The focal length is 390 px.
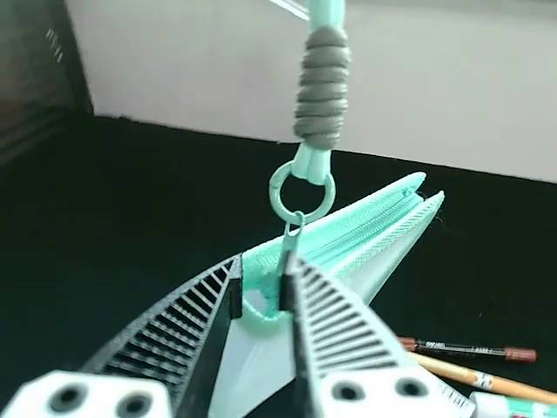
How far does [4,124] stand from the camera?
0.553 metres

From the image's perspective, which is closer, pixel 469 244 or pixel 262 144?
pixel 469 244

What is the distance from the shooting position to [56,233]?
0.425 m

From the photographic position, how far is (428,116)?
566mm

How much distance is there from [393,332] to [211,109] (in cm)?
46.0

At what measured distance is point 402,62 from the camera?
20.58 inches

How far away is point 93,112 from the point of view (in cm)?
71.4

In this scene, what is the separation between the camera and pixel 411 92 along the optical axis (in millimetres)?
548

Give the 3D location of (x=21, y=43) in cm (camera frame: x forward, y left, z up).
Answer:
(55.1, 36.1, 23.2)

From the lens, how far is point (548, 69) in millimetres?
490

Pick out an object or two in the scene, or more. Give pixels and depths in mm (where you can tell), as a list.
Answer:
- ring (275, 190)
- pencil (474, 378): 303 mm
- dark pen (461, 353): 325 mm
- pale wall (452, 77): 523 mm

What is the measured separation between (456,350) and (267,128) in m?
0.433

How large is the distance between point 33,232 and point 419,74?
0.510 m

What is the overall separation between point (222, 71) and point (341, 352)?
0.574 meters

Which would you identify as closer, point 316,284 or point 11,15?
point 316,284

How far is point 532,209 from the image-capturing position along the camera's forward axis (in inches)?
19.20

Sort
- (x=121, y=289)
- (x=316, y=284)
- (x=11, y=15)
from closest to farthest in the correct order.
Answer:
(x=316, y=284)
(x=121, y=289)
(x=11, y=15)

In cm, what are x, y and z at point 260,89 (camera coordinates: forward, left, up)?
(60.0, 2.7, 18.3)
